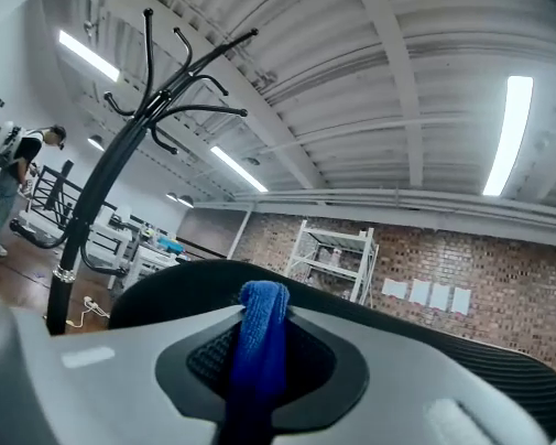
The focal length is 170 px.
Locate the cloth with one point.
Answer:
(262, 340)

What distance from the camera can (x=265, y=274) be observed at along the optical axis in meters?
0.137

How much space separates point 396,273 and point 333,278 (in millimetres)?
937

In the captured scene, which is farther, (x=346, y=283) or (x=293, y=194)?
(x=293, y=194)

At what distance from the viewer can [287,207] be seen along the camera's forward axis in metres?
3.828

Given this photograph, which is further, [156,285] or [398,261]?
[398,261]

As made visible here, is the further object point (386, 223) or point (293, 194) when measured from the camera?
point (293, 194)

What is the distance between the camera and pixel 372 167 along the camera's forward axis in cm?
225.9

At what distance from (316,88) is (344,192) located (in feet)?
5.048

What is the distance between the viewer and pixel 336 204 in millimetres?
3060

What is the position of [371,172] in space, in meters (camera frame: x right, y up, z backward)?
(1.443, 0.766, -2.343)

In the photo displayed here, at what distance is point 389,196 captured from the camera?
213.6cm

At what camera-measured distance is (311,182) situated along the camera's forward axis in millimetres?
2801

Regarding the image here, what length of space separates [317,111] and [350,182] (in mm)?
1427

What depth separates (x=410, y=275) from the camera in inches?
73.30

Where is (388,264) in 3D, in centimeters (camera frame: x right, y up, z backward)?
(156.0, -59.2, -210.1)

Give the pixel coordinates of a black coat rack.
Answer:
(98, 183)

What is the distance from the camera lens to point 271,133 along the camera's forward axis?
203.7cm

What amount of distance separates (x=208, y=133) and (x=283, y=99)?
1.893 meters
